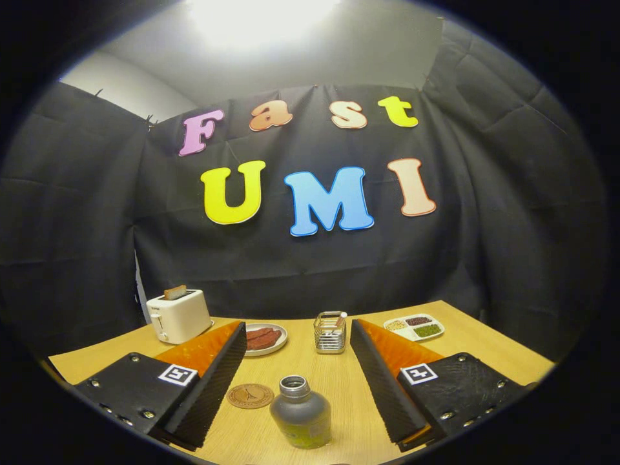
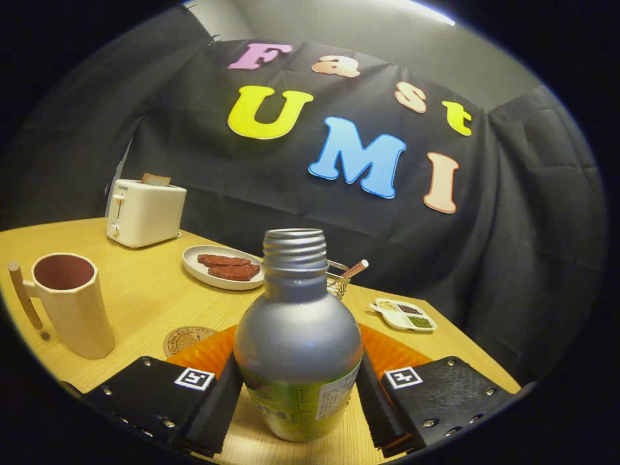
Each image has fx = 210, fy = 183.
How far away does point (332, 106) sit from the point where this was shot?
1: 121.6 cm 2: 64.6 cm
2
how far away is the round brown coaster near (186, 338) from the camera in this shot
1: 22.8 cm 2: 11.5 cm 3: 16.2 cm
3
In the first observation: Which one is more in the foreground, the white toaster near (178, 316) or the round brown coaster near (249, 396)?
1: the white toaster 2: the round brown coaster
2
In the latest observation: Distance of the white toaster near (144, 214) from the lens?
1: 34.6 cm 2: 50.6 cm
1
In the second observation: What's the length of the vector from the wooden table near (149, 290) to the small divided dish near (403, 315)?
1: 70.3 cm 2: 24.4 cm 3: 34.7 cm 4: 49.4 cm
4
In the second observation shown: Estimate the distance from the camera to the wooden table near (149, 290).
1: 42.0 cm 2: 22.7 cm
2
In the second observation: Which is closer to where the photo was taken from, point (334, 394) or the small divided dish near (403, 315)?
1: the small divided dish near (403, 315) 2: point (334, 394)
2
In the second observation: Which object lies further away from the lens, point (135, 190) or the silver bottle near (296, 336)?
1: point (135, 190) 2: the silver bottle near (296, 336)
1
